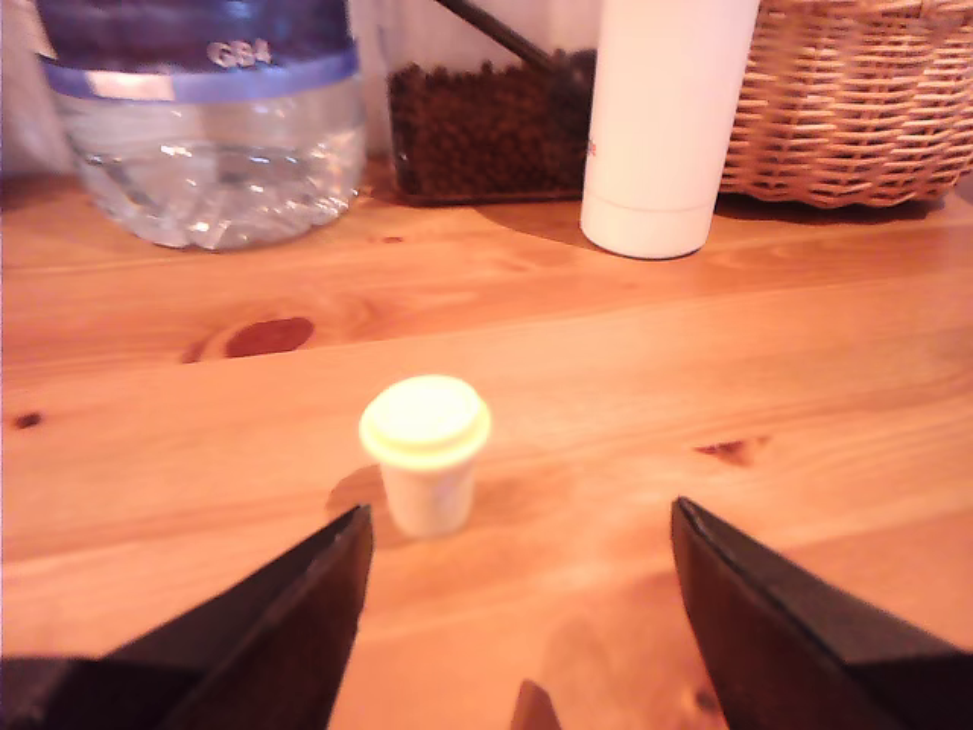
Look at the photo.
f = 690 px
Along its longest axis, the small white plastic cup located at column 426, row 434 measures five centimetres.
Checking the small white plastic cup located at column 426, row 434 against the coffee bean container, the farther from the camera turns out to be the coffee bean container.
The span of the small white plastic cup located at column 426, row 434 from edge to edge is three centimetres.
